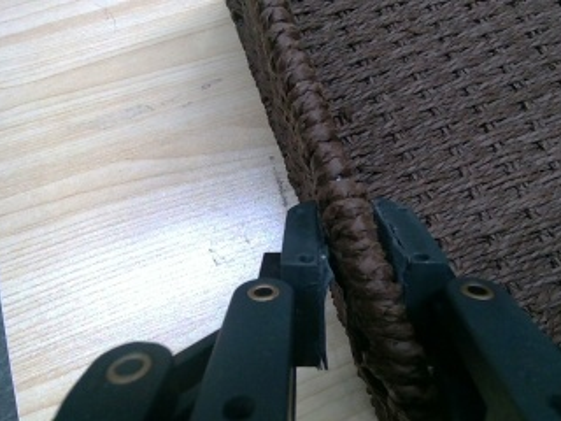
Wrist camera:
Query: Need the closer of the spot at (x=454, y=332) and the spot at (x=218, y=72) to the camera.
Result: The spot at (x=454, y=332).
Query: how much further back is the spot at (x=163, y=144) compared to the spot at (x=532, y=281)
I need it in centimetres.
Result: Approximately 5.0 centimeters.
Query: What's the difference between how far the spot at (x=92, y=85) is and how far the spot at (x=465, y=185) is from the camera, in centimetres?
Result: Approximately 4.9 centimeters.
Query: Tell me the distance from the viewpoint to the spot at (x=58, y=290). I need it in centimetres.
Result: Approximately 19.8 centimeters.
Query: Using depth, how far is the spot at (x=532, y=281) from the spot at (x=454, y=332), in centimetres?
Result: Approximately 13.1 centimeters.
